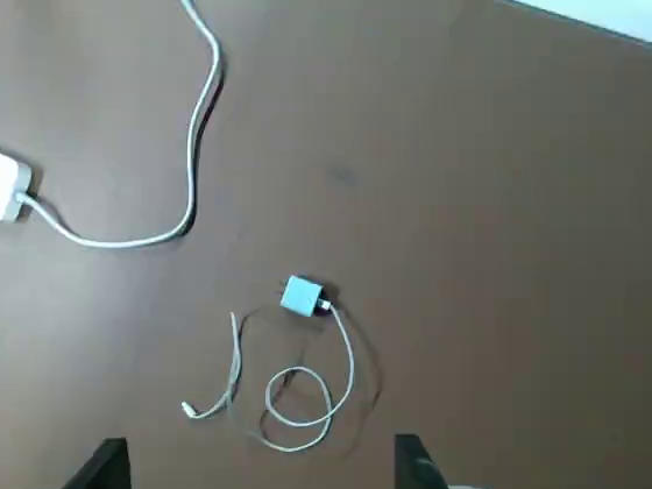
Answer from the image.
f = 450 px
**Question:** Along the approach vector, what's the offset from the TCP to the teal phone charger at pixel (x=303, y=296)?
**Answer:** 414 mm.

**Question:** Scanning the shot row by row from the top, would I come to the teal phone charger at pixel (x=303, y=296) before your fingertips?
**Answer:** Yes.

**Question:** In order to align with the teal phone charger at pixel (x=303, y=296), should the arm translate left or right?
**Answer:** Right.

